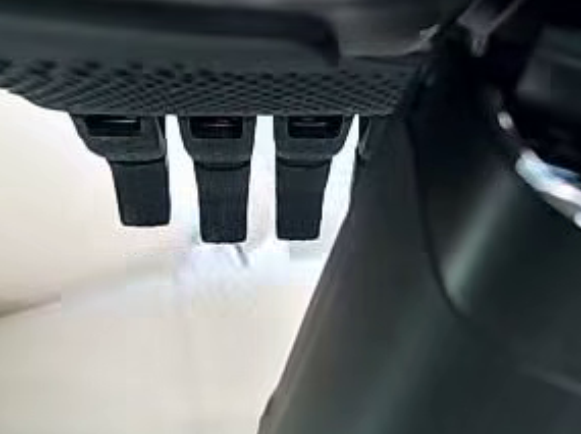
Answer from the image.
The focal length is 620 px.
1. i need the depth for pixel (506,17)
1: 5.6in 2: 3.7in 3: 1.6in 4: 2.4in
4
2. Give me the direct distance from pixel (376,94) to pixel (561,428).
1: 2.8in 2: 1.1in 3: 1.7in
3
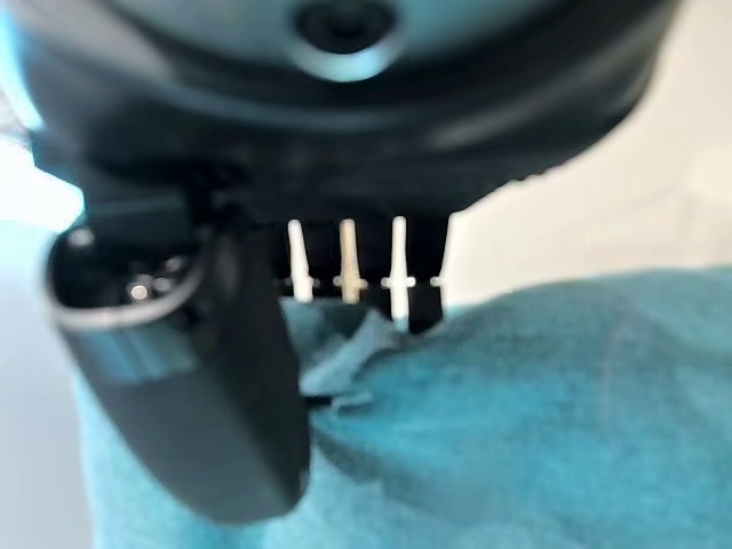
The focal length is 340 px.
3. i need the depth for pixel (589,524)
1: 12.4in 2: 4.0in 3: 7.0in 4: 2.3in
2
4. Give me the direct distance from pixel (229,127) to pixel (589,524).
1: 11.4in 2: 7.9in 3: 16.6in 4: 5.4in
4
